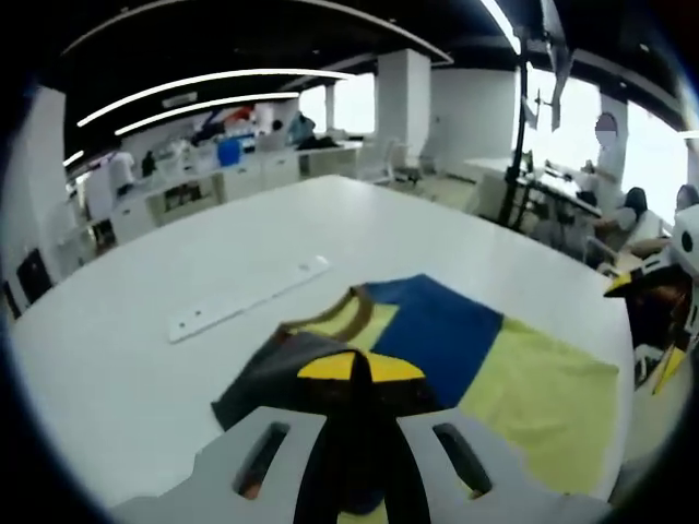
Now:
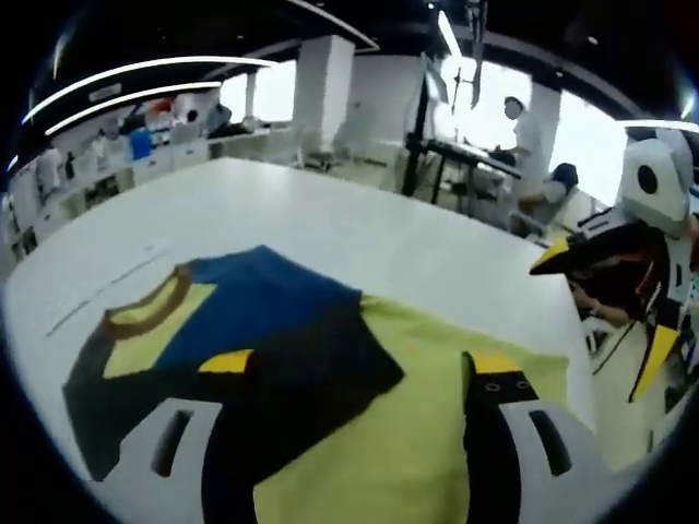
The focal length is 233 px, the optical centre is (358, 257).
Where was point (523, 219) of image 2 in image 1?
[598, 246]
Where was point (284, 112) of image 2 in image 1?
[366, 125]
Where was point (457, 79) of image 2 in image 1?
[537, 101]
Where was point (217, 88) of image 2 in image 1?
[296, 99]
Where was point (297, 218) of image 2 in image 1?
[437, 250]
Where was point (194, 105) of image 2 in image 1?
[274, 114]
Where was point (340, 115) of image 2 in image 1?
[423, 129]
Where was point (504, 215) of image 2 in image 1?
[581, 239]
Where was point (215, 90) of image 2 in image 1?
[294, 100]
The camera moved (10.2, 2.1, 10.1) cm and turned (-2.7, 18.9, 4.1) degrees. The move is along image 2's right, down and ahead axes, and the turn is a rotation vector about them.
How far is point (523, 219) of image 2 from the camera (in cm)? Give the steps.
Same point in image 1: (598, 246)
Lens distortion: too large to triangulate
Depth ≈ 115.8 cm
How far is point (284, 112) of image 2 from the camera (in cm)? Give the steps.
Same point in image 1: (366, 125)
Lens distortion: too large to triangulate
Depth ≈ 414.7 cm
